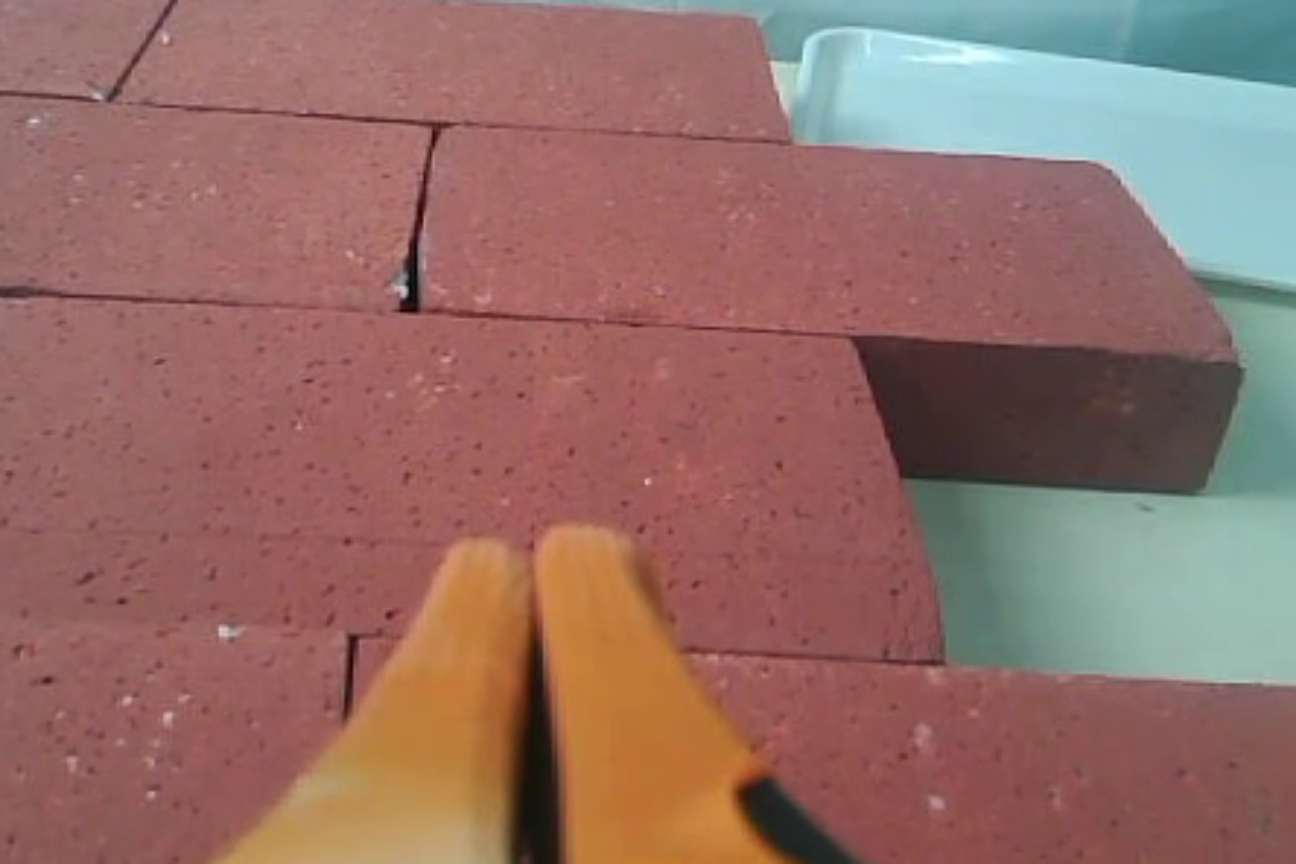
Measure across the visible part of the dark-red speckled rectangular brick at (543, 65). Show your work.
Physical size ≈ 23.5 cm
Endpoints: (155, 43), (773, 79)
Apparent size = √((773 − 155)² + (79 − 43)²) = 619 px
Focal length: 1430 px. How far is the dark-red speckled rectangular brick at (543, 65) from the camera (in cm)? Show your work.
Distance from the camera = focal length × physical size / apparent size = 1430 × 23.5 / 619 = 54.3 cm
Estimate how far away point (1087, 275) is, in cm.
43.7
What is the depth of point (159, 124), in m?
0.49
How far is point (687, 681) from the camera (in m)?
0.09
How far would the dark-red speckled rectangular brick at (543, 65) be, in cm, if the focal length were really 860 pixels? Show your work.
Distance from the camera = focal length × physical size / apparent size = 860 × 23.5 / 619 = 32.6 cm
